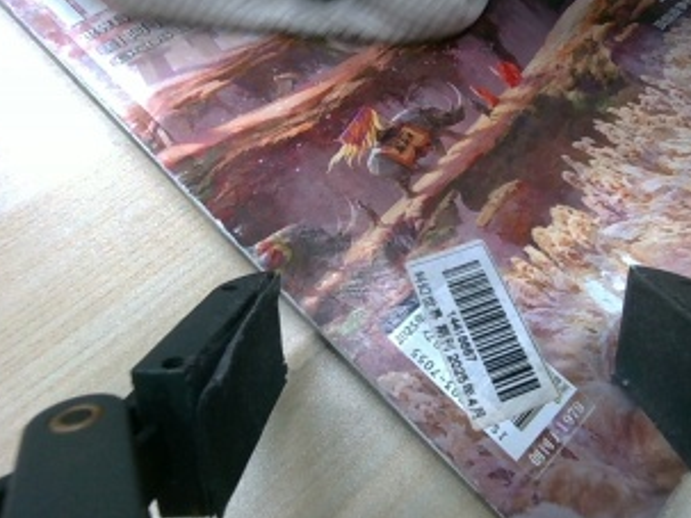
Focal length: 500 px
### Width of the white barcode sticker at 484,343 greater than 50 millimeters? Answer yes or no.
No

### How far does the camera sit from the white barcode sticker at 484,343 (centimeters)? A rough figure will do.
11

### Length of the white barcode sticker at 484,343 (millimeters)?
40

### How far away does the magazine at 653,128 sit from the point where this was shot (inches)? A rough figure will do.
5

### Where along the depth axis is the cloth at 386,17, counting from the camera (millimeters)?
151

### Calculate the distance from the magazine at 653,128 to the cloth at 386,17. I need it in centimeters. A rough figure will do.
8

